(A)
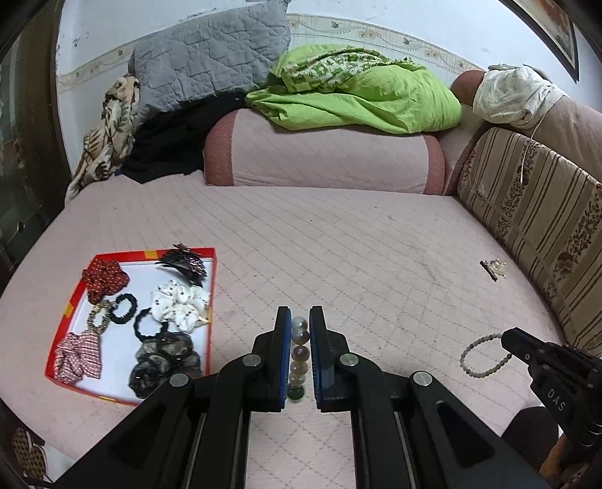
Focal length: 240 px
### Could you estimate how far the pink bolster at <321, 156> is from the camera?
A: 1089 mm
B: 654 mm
B

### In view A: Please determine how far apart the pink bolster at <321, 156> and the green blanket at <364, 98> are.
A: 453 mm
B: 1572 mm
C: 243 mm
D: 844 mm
C

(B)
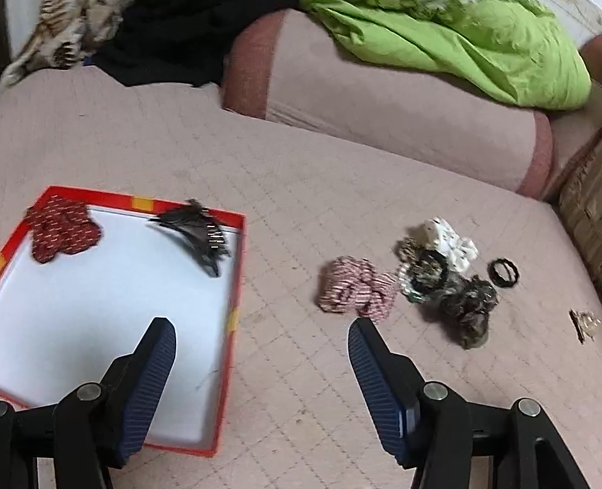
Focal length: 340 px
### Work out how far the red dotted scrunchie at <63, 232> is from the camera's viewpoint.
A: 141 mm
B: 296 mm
B

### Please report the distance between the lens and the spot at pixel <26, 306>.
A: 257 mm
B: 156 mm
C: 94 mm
A

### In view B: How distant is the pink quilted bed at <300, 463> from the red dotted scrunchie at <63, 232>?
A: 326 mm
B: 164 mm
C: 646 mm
A

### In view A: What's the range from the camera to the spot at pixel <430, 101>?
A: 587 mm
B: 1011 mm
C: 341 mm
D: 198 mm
A

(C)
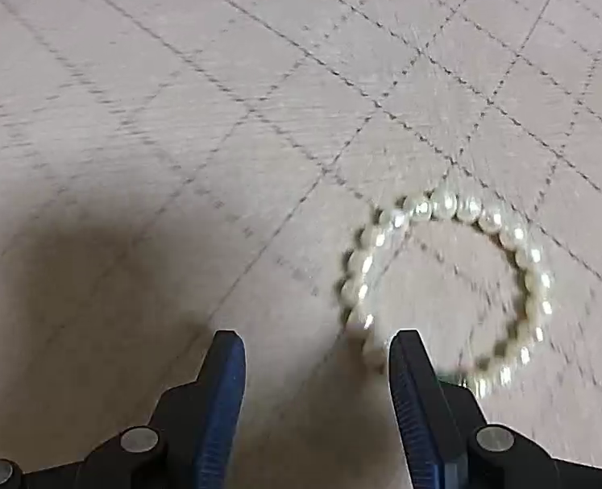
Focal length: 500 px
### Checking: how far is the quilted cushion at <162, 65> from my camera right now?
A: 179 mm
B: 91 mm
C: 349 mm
A

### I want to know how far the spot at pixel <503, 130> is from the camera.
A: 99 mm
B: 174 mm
B

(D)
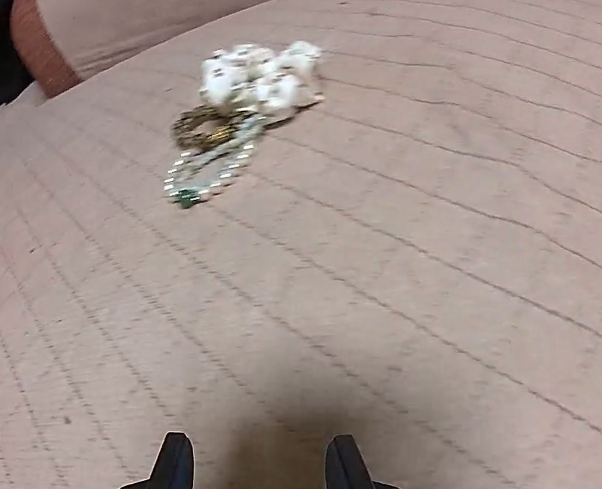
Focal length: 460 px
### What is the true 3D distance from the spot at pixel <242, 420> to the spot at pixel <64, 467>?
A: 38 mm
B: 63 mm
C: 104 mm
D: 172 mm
C

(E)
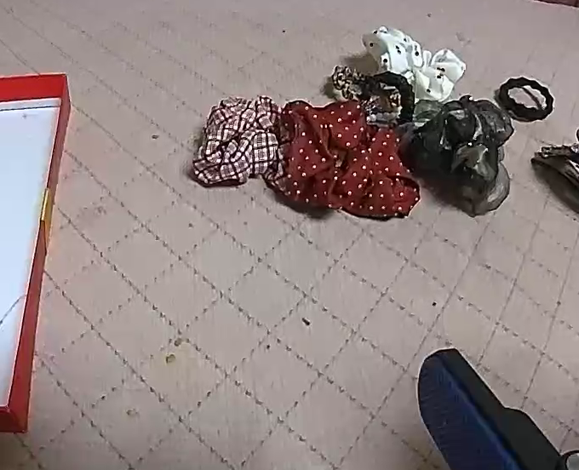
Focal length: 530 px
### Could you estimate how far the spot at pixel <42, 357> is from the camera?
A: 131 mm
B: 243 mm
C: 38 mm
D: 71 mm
B

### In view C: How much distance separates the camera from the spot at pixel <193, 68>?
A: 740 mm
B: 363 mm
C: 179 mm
C

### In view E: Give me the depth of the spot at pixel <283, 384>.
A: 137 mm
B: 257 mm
B

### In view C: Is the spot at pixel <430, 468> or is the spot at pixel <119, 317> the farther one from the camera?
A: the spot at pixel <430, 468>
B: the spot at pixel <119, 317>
B

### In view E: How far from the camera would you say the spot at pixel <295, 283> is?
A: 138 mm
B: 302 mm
B

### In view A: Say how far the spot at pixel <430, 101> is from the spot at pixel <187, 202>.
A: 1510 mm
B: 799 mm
B

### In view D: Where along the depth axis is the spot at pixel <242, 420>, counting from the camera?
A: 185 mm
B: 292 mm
A

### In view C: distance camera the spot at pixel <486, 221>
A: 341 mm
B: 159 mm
B

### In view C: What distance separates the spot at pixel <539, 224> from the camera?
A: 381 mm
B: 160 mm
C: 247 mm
B

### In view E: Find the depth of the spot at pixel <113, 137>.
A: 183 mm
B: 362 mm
B

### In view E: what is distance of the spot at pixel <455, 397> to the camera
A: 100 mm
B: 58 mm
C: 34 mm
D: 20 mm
A

